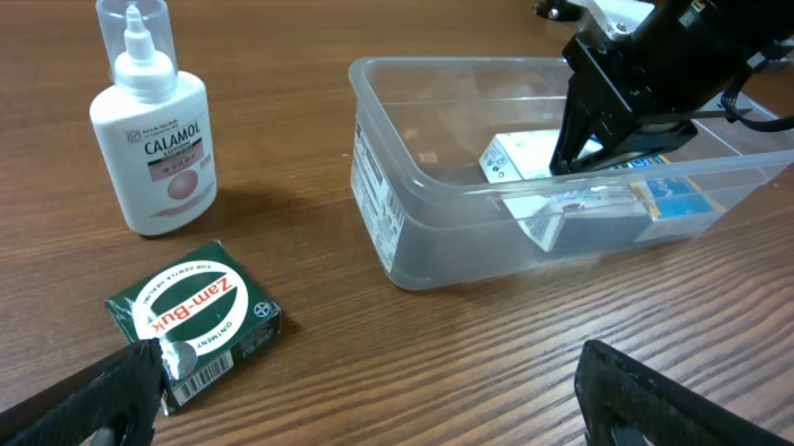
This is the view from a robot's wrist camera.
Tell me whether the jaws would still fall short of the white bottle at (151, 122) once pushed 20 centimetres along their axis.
No.
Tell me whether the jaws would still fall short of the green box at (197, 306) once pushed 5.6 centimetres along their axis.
Yes.
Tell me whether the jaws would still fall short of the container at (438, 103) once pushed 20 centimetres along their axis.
Yes.
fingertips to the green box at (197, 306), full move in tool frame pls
You'd move 8.9 centimetres left, 6.6 centimetres down and 10.1 centimetres forward.
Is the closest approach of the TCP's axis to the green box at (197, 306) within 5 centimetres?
No.
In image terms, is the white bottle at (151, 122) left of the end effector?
Yes.
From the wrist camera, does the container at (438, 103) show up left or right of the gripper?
I'd say right.
